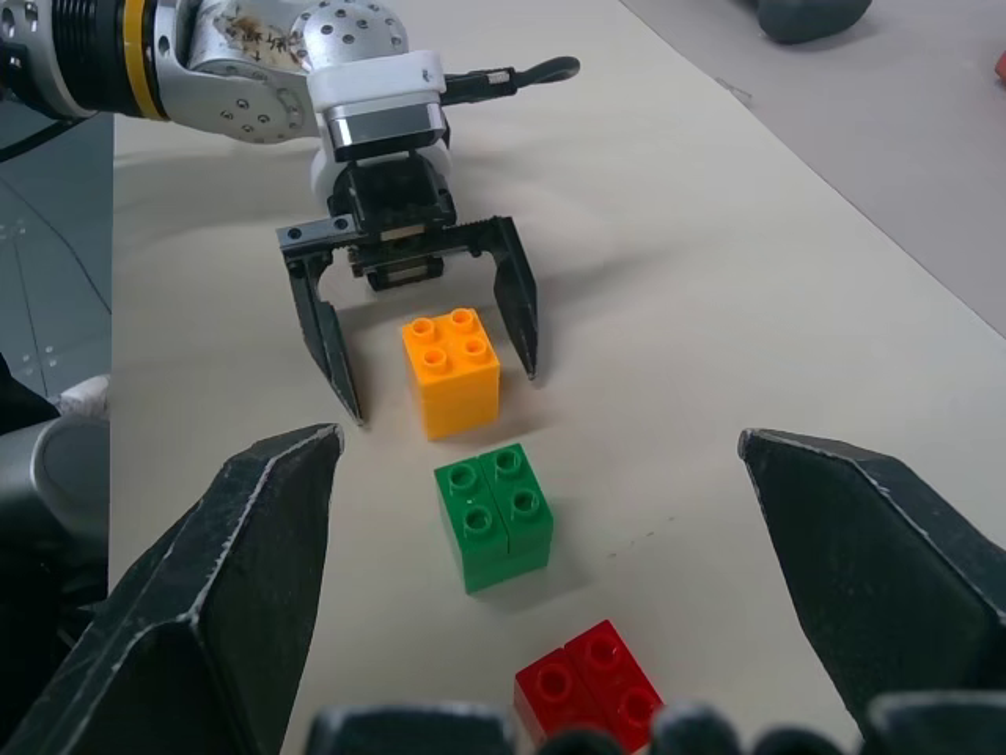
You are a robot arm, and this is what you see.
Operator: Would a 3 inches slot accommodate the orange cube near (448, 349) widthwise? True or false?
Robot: True.
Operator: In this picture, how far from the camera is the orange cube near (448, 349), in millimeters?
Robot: 227
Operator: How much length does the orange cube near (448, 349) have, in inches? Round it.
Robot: 2
